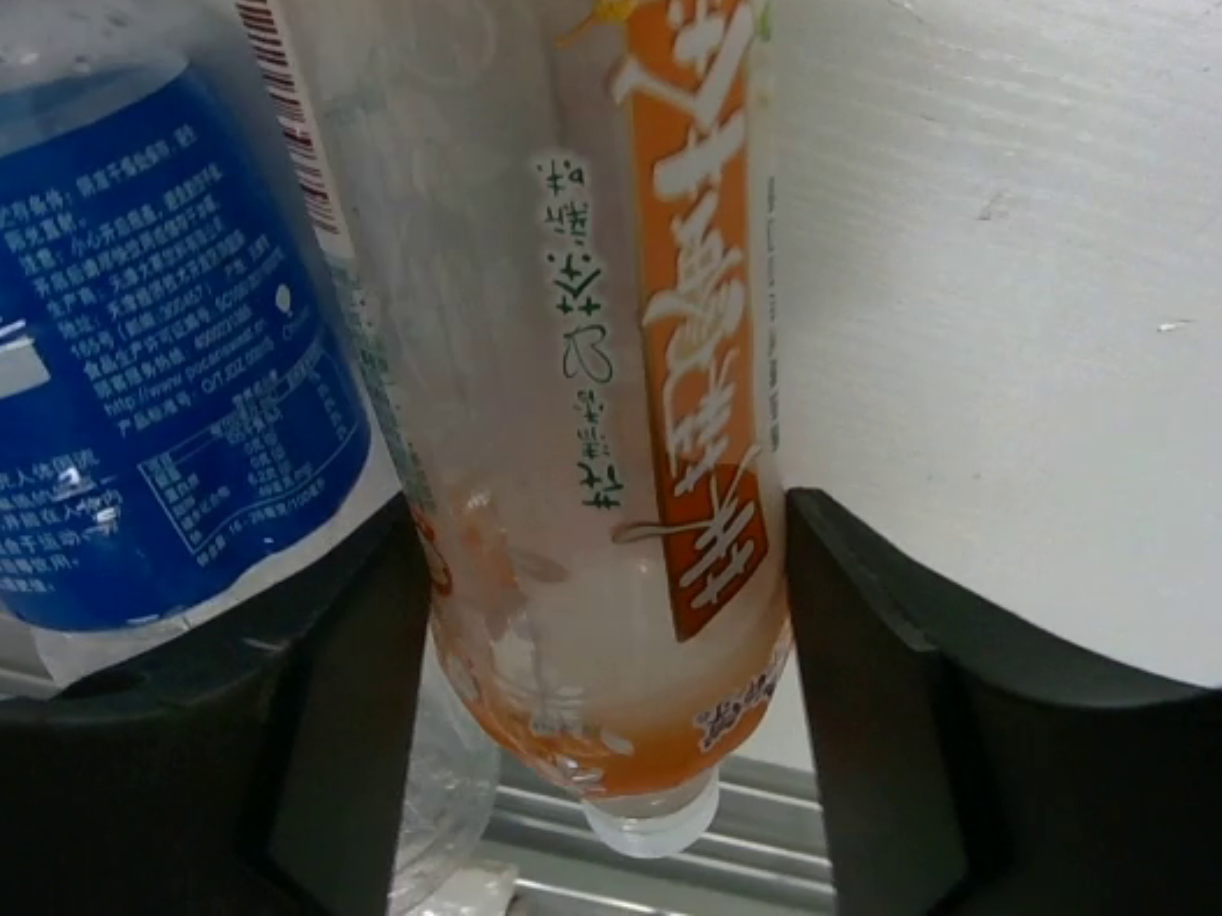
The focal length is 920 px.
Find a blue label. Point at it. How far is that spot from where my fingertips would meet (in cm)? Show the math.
Where the fingertips would meet: at (609, 509), depth: about 14.9 cm
Blue label: at (112, 395), depth: about 11.6 cm
Ahead = object depth - fingertip depth = 11.6 - 14.9 = -3.3 cm
Right of the fingertips: about -6.3 cm
Down from the fingertips: about -2.0 cm
Total distance = sqrt(ahead^2 + right^2 + down^2) = sqrt((-3.3)^2 + (-6.3)^2 + (-2.0)^2) = 7.4 cm
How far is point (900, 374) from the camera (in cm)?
16.6
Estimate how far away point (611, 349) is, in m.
0.100
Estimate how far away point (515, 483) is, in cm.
11.0
